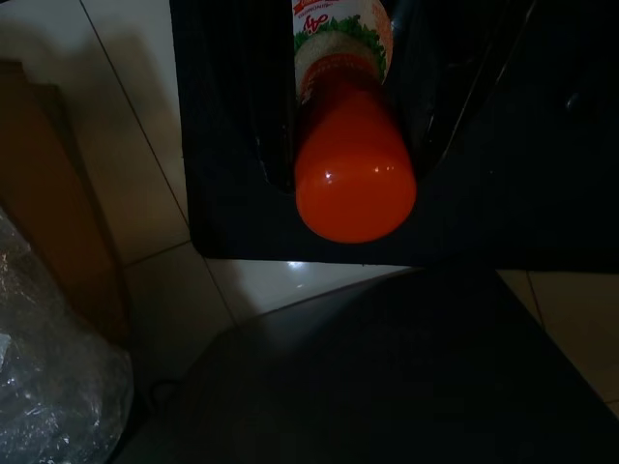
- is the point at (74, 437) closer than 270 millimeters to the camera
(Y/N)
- N.
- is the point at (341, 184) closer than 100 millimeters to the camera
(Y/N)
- Y.
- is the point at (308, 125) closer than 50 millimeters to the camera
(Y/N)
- N.
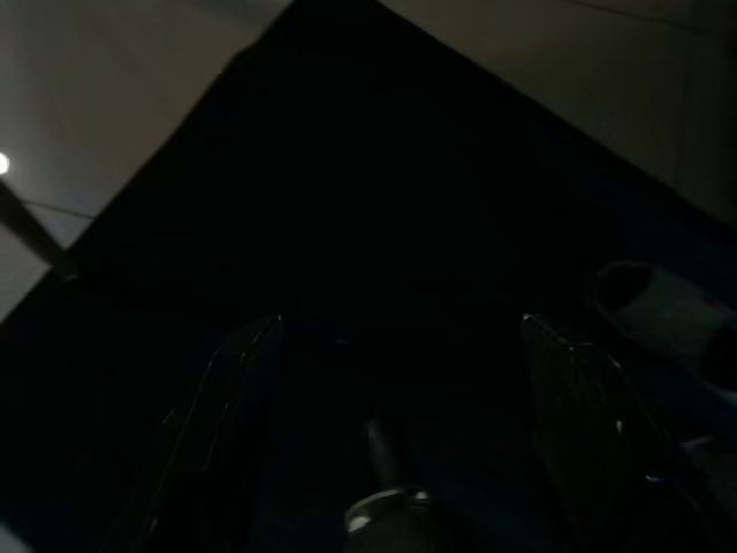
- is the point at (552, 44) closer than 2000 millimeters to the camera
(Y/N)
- Y.
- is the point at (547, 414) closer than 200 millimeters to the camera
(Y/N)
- Y.
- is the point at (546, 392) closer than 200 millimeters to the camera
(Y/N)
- Y.
